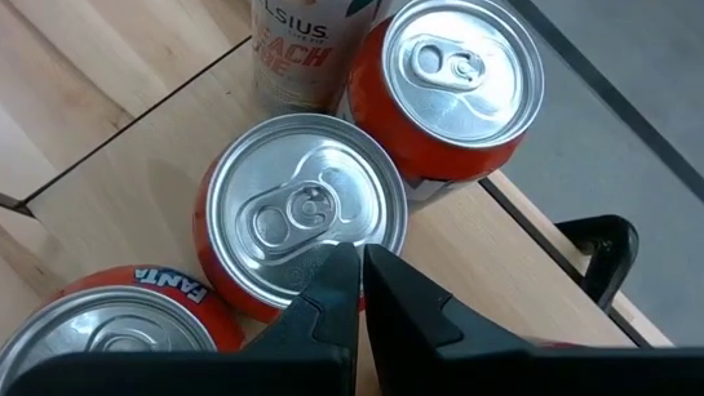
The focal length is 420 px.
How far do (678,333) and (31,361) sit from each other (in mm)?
1600

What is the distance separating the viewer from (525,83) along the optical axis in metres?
0.14

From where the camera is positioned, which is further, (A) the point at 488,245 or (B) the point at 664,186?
(B) the point at 664,186

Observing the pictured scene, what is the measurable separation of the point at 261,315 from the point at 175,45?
9.64 inches

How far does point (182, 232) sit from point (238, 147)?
0.415ft

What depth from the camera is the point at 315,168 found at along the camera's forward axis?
0.12m

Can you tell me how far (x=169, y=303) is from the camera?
3.96 inches

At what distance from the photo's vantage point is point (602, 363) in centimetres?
3.6

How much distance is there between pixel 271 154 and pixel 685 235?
1.63 meters

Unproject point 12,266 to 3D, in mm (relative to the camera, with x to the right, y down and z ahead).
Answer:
(-201, 41, 236)

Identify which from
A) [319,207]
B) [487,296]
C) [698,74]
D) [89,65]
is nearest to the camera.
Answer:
[319,207]

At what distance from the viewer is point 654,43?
1505 mm

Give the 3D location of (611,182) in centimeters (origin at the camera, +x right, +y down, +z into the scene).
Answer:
(80.2, -4.8, 133.5)

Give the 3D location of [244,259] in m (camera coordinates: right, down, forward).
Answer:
(-0.028, 0.016, 0.107)

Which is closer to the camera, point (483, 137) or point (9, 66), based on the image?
point (483, 137)

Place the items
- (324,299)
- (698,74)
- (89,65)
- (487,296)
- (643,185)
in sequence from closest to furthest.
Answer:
(324,299) < (487,296) < (89,65) < (643,185) < (698,74)

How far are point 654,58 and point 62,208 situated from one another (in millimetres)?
1815

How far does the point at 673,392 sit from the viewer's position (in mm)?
37

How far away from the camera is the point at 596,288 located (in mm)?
274

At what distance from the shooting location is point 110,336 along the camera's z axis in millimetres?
96

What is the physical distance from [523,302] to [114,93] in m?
0.29

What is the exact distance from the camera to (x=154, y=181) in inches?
8.70

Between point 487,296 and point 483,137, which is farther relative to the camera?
point 487,296
